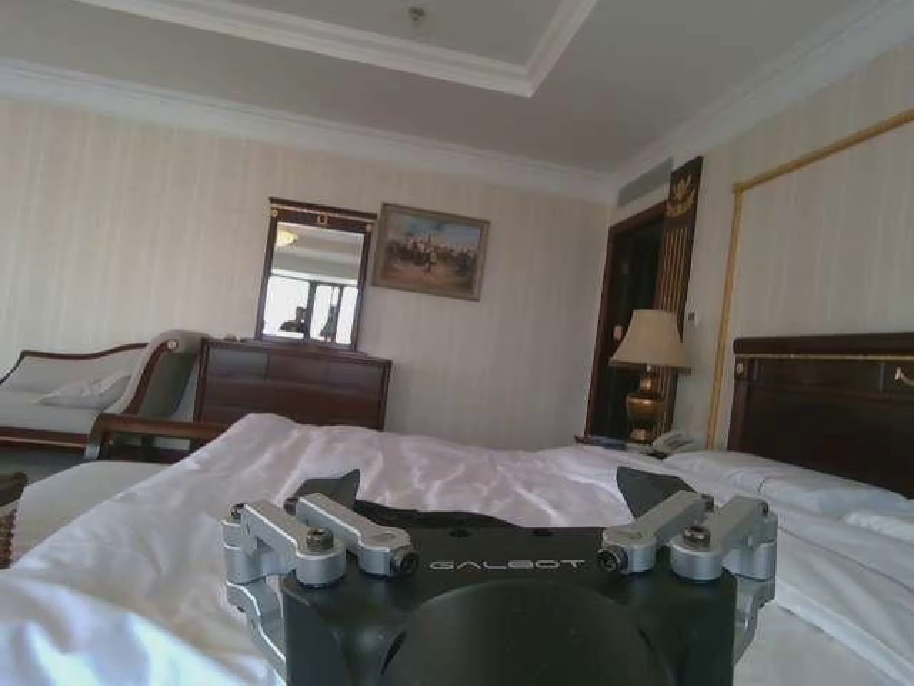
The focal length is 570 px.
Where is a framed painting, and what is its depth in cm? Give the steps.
Location: (430, 253)
Endpoints: (376, 244), (483, 260)
Apparent size = √((483 - 376)² + (260 - 244)²) = 108 px
Actual size ≈ 79.1 cm
Distance = focal length × actual size / apparent size = 570 × 79.1 / 108 = 417.5 cm
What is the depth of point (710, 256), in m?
3.020
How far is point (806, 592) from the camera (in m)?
0.827
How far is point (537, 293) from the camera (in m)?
4.262
